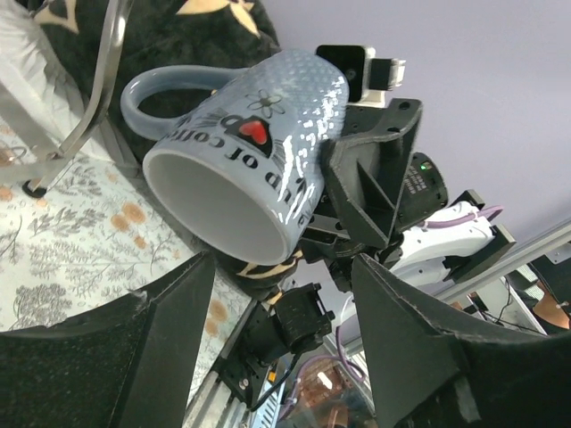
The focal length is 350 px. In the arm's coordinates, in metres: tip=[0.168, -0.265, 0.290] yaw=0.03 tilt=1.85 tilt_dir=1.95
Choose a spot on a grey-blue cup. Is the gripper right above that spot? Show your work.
Grey-blue cup: at (230, 167)
Going straight down, the gripper lands at: (278, 262)
Offset right in the image ~ -0.046 m
Offset up in the image ~ -0.019 m, after correcting for the viewing angle (in raw pixels, the point is above the landing spot)
Image right, in the arm's axes = (cos(yaw), sin(yaw)) = (cos(0.03), sin(0.03)) = (1.000, 0.030)
Image up, in the arm's axes = (-sin(yaw), cos(yaw)) = (-0.030, 1.000)
Move = offset right * image right + offset up * image up = -0.046 * (1.000, 0.030) + (-0.019) * (-0.030, 1.000) = (-0.045, -0.020) m
Goal = tip + move = (0.168, -0.265) + (-0.045, -0.020) = (0.123, -0.285) m
Length of the move = sqrt((-0.045)**2 + (-0.020)**2) = 0.049 m
Lined up (within 0.02 m)? 0.049 >= 0.02, so no
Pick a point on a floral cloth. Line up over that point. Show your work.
Floral cloth: at (86, 244)
Going straight down, the gripper lands at: (278, 262)
Offset right in the image ~ -0.059 m
Offset up in the image ~ 0.245 m
Image right, in the arm's axes = (cos(yaw), sin(yaw)) = (cos(0.03), sin(0.03)) = (1.000, 0.030)
Image up, in the arm's axes = (-sin(yaw), cos(yaw)) = (-0.030, 1.000)
Move = offset right * image right + offset up * image up = -0.059 * (1.000, 0.030) + 0.245 * (-0.030, 1.000) = (-0.066, 0.243) m
Goal = tip + move = (0.168, -0.265) + (-0.066, 0.243) = (0.102, -0.022) m
Length of the move = sqrt((-0.066)**2 + 0.243**2) = 0.252 m
Lined up before moving (within 0.02 m)? 0.252 >= 0.02, so no
